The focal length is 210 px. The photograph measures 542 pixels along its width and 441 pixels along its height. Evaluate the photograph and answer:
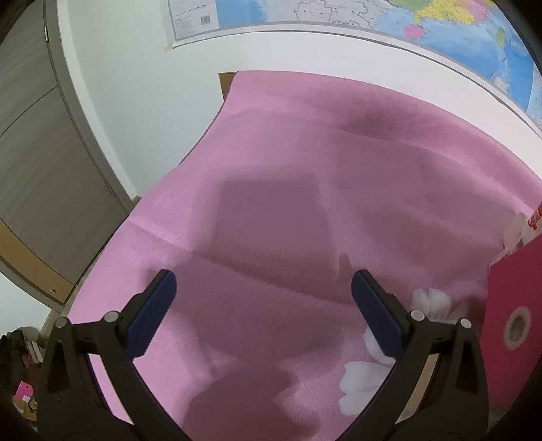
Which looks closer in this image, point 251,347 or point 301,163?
point 251,347

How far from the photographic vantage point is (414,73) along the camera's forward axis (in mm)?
202

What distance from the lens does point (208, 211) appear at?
0.583 ft

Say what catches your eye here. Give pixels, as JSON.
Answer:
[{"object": "magenta pack", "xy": [515, 325]}, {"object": "wooden door", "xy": [40, 163]}, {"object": "map", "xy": [406, 24]}, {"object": "pale pack", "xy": [520, 229]}]

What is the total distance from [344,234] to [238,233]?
8.2cm

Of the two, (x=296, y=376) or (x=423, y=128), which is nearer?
(x=296, y=376)

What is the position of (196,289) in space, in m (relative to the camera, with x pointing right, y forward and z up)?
(-0.047, 0.133, -0.053)

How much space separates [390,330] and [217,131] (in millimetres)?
296

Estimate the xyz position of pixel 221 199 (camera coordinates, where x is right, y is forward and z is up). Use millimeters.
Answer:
(-38, 185, 12)

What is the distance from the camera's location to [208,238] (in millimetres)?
160

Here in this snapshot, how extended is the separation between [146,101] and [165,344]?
653mm

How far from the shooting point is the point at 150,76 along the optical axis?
425 mm

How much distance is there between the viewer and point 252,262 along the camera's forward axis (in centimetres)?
14.5

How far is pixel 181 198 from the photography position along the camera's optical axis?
0.627ft

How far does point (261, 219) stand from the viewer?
6.63 inches

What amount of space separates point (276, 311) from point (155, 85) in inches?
24.02

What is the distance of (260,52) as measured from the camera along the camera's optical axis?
11.67 inches

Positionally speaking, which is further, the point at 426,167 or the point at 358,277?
the point at 426,167
